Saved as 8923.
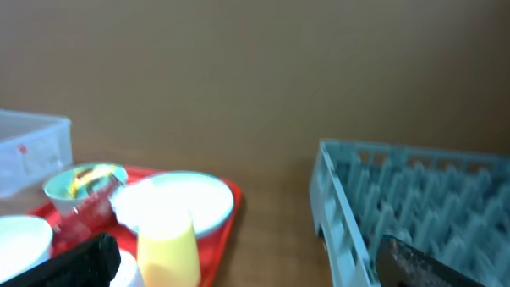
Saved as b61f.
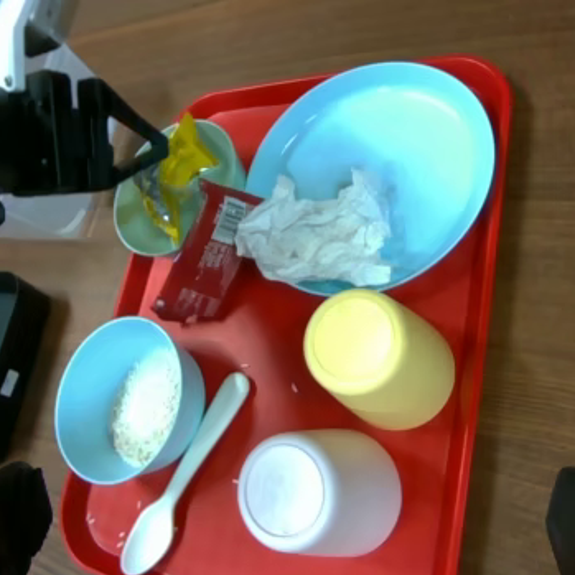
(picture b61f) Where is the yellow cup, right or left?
right
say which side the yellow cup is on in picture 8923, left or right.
left
